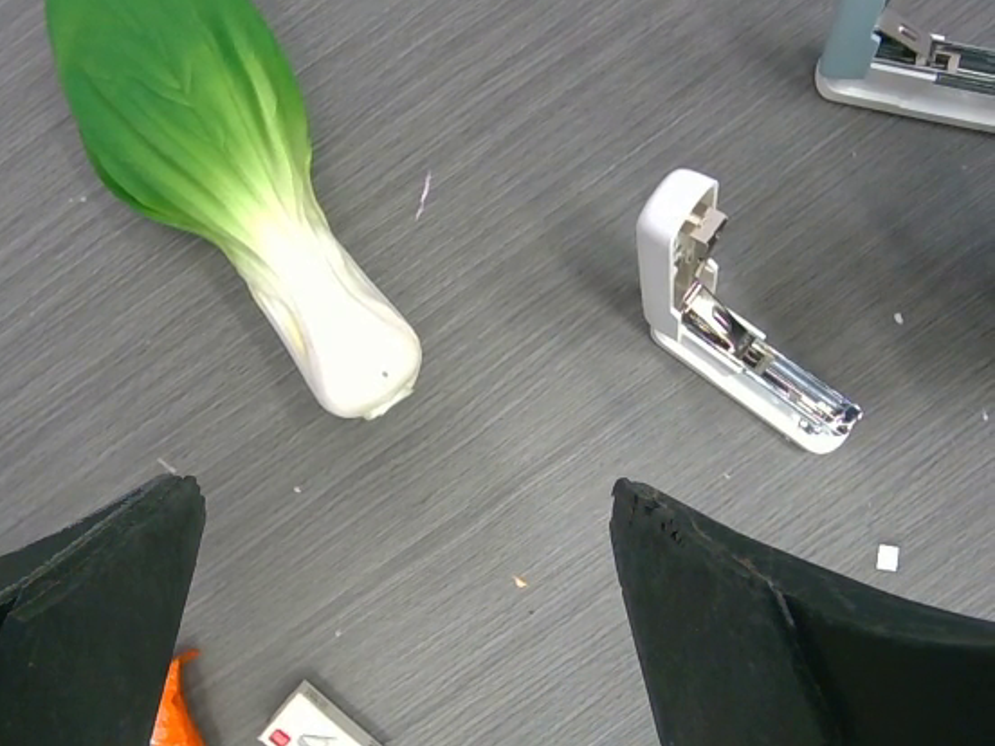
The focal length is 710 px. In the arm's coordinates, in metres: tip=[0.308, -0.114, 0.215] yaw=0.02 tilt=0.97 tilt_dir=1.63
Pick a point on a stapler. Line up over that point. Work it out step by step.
Stapler: at (696, 327)
Spot straight below the gripper: (432, 482)
Offset right in the image ~ 0.117 m
Offset up in the image ~ 0.069 m
Image right, in the arm's axes = (cos(yaw), sin(yaw)) = (cos(0.02), sin(0.02)) = (1.000, 0.020)
Image up, in the arm's axes = (-sin(yaw), cos(yaw)) = (-0.020, 1.000)
Move = offset right * image right + offset up * image up = 0.117 * (1.000, 0.020) + 0.069 * (-0.020, 1.000) = (0.116, 0.071) m
Goal = tip + move = (0.308, -0.114) + (0.116, 0.071) = (0.424, -0.043) m
Length of the move = sqrt(0.116**2 + 0.071**2) = 0.136 m
Already lined up (within 0.02 m)? 0.136 >= 0.02, so no
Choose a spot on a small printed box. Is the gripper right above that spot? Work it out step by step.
Small printed box: at (312, 736)
Spot straight below the gripper: (432, 482)
Offset right in the image ~ -0.056 m
Offset up in the image ~ -0.117 m
Image right, in the arm's axes = (cos(yaw), sin(yaw)) = (cos(0.02), sin(0.02)) = (1.000, 0.020)
Image up, in the arm's axes = (-sin(yaw), cos(yaw)) = (-0.020, 1.000)
Move = offset right * image right + offset up * image up = -0.056 * (1.000, 0.020) + (-0.117) * (-0.020, 1.000) = (-0.054, -0.118) m
Goal = tip + move = (0.308, -0.114) + (-0.054, -0.118) = (0.254, -0.232) m
Length of the move = sqrt((-0.054)**2 + (-0.118)**2) = 0.130 m
Lined up (within 0.02 m)? 0.130 >= 0.02, so no
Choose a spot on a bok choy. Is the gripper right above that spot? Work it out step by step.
Bok choy: at (184, 98)
Spot straight below the gripper: (432, 482)
Offset right in the image ~ -0.102 m
Offset up in the image ~ 0.161 m
Image right, in the arm's axes = (cos(yaw), sin(yaw)) = (cos(0.02), sin(0.02)) = (1.000, 0.020)
Image up, in the arm's axes = (-sin(yaw), cos(yaw)) = (-0.020, 1.000)
Move = offset right * image right + offset up * image up = -0.102 * (1.000, 0.020) + 0.161 * (-0.020, 1.000) = (-0.105, 0.159) m
Goal = tip + move = (0.308, -0.114) + (-0.105, 0.159) = (0.203, 0.045) m
Length of the move = sqrt((-0.105)**2 + 0.159**2) = 0.191 m
Lined up (within 0.02 m)? 0.191 >= 0.02, so no
